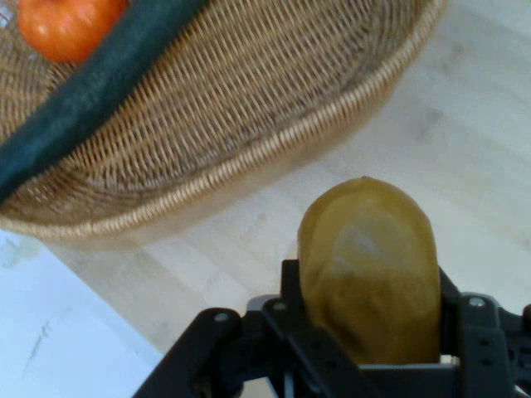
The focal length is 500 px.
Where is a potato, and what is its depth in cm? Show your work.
Position in the image: (369, 264)
Edges: (300, 275), (437, 267)
Size in pixels = √((437 - 300)² + (275 - 267)²) = 137 px
Physical size ≈ 4.1 cm
Depth = focal length × physical size / size in pixels = 500 × 4.1 / 137 = 15.0 cm
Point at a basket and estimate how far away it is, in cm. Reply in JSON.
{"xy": [248, 157], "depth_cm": 26.5}
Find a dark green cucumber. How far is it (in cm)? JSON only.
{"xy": [91, 90], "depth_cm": 31.3}
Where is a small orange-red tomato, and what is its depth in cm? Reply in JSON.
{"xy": [62, 26], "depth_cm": 35.4}
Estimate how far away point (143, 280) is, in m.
0.341
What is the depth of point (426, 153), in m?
0.316
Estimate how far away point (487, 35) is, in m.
0.329
